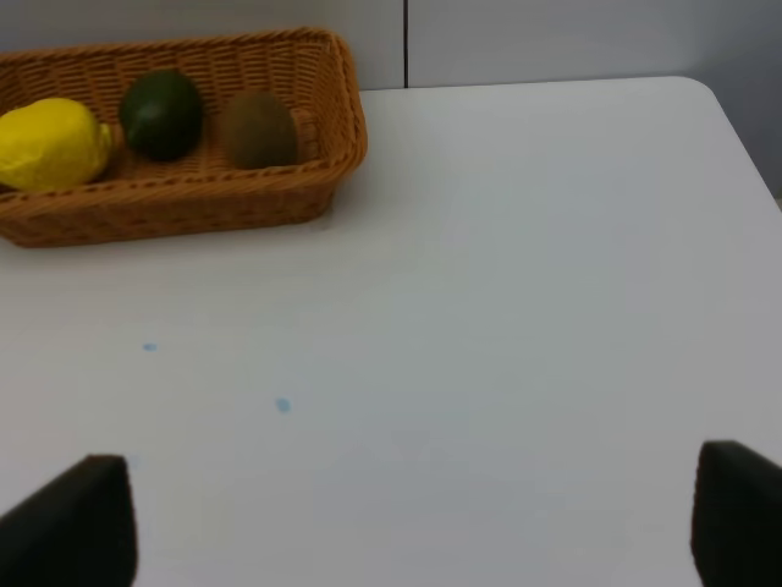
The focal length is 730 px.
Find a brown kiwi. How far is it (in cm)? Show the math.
Pixel: (258, 131)
Edge pixels: (219, 133), (296, 125)
Size in the image = √((296 - 219)² + (133 - 125)²) = 77 px
Real size ≈ 5.7 cm
Depth = focal length · real size / size in the image = 730 · 5.7 / 77 = 54.0 cm
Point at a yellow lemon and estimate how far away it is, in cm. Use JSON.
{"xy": [48, 143], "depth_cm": 51.9}
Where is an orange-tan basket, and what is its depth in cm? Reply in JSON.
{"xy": [182, 206], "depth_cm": 51.1}
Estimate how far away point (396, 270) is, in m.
0.527
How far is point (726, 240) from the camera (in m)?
0.545
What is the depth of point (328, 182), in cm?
50.0
